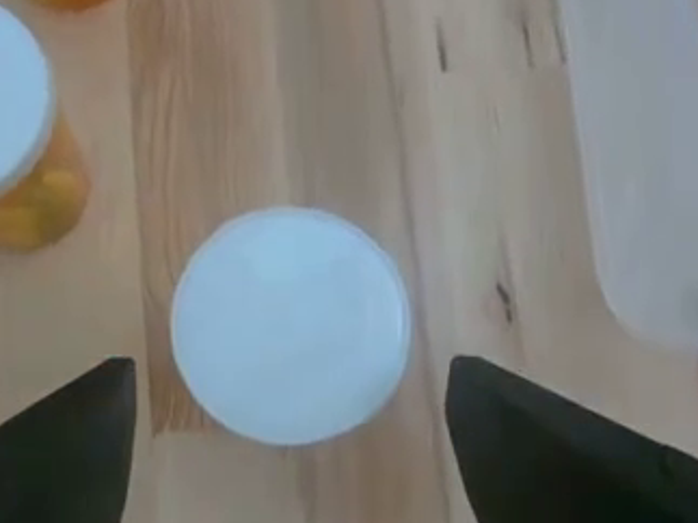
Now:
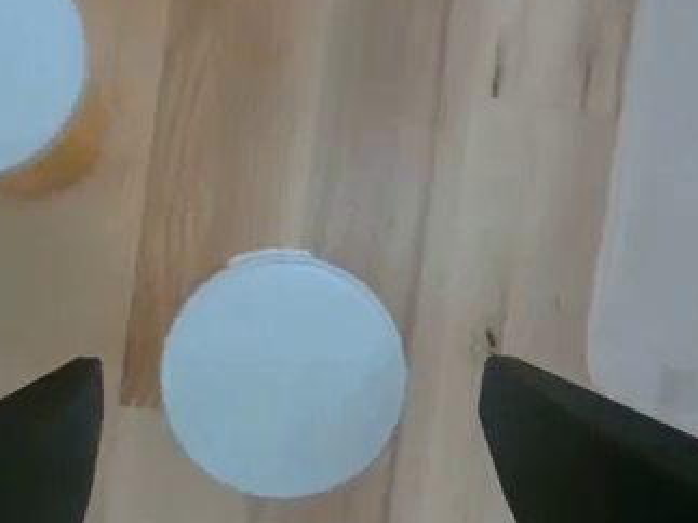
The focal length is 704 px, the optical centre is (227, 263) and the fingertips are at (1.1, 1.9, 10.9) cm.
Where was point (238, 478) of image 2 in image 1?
[264, 432]
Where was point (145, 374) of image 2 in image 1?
[172, 399]
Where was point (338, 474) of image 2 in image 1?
[361, 411]
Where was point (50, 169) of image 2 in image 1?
[41, 213]
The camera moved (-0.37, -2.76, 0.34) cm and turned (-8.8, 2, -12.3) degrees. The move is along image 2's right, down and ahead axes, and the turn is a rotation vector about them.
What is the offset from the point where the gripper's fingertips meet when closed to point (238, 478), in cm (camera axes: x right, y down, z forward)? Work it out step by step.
Same point in image 1: (264, 432)
Lens distortion: small
Without the rotation = (264, 432) rotated by (8.8, -2, 12.3) degrees = (214, 323)
Parallax in y = 323 - 478 = -155 px
Pixels from centre = 323 - 263 = 60 px
Depth = (focal length * move down - pixels from centre * move ahead) / parallax = (704 * (-2.76) - 60 * 0.34) / (-155) = (-1943.04 - 20.4) / (-155) = -1963.44 / (-155) = 12.7 cm
Right of the camera = (x - centre x) * depth / focal length = (238 - 227) * 12.7 / 704 = 0.2 cm
Down from the camera = (y - centre y) * depth / focal length = (478 - 263) * 12.7 / 704 = 3.9 cm
Offset = (right, down, depth) - fingertips = (0.2, 3.9, 12.7) - (1.1, 1.9, 10.9) = (-0.9, 2.0, 1.8) cm
Between the fingers? no
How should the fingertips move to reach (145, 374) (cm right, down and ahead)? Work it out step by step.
Same point in image 1: (172, 399)
Lens distortion: small
Without the rotation = (172, 399) rotated by (8.8, -2, 12.3) degrees = (132, 273)
Parallax in y = 273 - 374 = -101 px
Pixels from centre = 273 - 263 = 10 px
Depth = (focal length * move down - pixels from centre * move ahead) / parallax = (704 * (-2.76) - 10 * 0.34) / (-101) = (-1943.04 - 3.4) / (-101) = -1946.44 / (-101) = 19.3 cm
Right of the camera = (x - centre x) * depth / focal length = (145 - 227) * 19.3 / 704 = -2.2 cm
Down from the camera = (y - centre y) * depth / focal length = (374 - 263) * 19.3 / 704 = 3.0 cm
Offset = (right, down, depth) - fingertips = (-2.2, 3.0, 19.3) - (1.1, 1.9, 10.9) = (-3.3, 1.1, 8.4) cm
Between the fingers? no
